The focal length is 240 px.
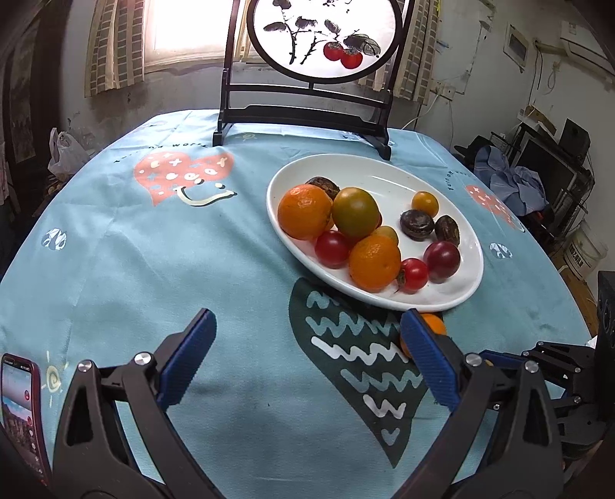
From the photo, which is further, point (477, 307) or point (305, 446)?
point (477, 307)

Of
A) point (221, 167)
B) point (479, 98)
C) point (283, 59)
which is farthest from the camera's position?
point (479, 98)

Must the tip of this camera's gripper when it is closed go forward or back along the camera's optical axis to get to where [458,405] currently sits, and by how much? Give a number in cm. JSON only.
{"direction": "back", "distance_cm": 8.5}

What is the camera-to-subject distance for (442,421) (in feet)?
0.38

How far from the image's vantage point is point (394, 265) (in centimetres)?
17.9

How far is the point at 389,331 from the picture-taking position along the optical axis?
17.9cm

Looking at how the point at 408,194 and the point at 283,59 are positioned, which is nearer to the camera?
the point at 408,194

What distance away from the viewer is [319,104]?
3.188 ft

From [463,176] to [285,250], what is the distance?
0.48 m

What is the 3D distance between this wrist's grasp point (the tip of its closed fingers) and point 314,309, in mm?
52

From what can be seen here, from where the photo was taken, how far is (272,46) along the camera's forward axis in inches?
13.54

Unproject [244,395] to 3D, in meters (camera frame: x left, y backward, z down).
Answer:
(0.041, -0.125, 0.097)

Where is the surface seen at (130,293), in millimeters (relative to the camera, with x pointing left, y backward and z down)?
(149, -154, 42)

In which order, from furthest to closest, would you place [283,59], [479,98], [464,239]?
[479,98], [283,59], [464,239]

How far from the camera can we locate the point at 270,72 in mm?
845

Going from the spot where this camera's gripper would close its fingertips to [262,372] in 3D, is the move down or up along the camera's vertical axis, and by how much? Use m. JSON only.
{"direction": "down", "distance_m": 0.052}

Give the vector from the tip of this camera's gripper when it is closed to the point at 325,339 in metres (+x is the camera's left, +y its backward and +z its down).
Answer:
(-0.014, -0.035, 0.037)

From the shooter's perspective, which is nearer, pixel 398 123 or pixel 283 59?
pixel 283 59

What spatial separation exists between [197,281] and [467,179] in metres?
0.57

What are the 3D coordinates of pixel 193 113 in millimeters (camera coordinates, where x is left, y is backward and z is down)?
(315, -523, -357)

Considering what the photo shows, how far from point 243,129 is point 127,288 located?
40.9 centimetres

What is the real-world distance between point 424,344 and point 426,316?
8.3 centimetres

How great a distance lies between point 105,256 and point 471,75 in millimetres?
1645

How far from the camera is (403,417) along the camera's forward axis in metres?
0.12

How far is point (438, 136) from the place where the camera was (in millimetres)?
1112

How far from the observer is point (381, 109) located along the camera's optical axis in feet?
1.48

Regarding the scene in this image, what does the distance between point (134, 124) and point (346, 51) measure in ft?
3.59
